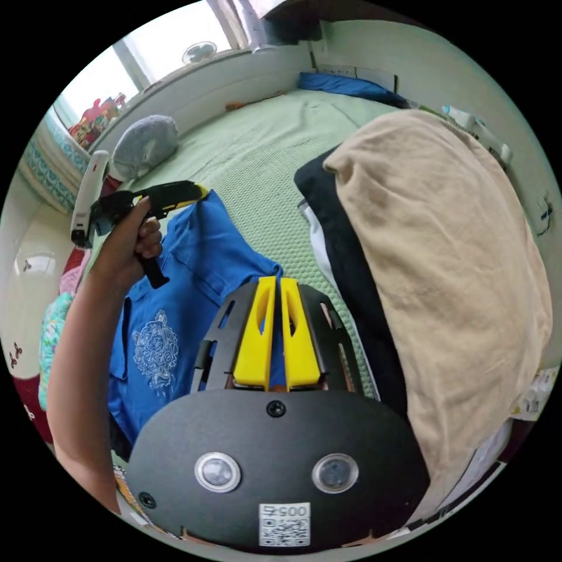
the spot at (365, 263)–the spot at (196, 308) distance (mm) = 236
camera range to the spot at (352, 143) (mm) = 94
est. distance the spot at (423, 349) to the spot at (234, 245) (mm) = 249
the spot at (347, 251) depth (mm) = 145
